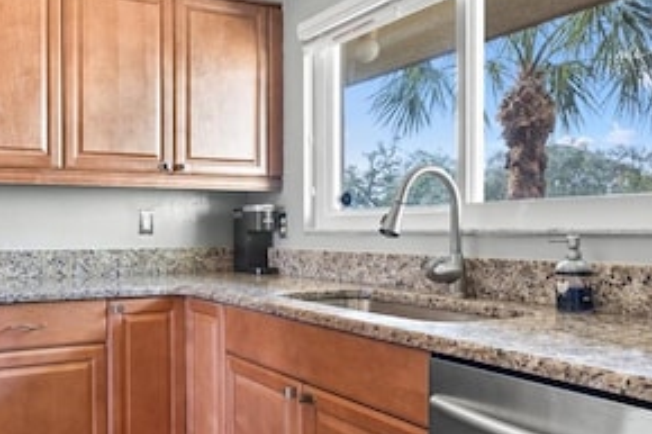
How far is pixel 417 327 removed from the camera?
1416 mm

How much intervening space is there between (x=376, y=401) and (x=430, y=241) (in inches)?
34.9

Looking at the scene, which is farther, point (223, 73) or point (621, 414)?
point (223, 73)

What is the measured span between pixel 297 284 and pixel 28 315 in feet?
3.22

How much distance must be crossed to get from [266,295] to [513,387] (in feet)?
2.92

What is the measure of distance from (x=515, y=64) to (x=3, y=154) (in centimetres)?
176

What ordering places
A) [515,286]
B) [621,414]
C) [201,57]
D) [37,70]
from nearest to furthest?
[621,414], [515,286], [37,70], [201,57]

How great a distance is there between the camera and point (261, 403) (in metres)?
1.84

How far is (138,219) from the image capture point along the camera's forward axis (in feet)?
9.22

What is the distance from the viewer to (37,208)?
255cm

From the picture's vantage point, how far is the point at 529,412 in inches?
45.0

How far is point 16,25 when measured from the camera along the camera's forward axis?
89.3 inches

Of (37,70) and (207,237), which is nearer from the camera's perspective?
(37,70)

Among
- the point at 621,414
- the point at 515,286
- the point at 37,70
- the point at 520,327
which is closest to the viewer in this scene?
the point at 621,414

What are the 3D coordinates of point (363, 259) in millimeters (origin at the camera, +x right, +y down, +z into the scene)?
(117, 159, 2444)

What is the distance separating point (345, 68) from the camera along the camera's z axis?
9.12ft

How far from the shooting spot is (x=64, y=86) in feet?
7.80

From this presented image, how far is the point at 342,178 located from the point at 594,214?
1134 mm

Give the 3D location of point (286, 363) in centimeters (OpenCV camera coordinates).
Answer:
(-11, 39, 174)

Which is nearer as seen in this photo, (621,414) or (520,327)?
(621,414)

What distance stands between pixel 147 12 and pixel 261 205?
975 millimetres

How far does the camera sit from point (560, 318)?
1.60m

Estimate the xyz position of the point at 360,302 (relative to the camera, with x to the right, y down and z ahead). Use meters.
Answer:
(0.10, 0.29, 2.27)
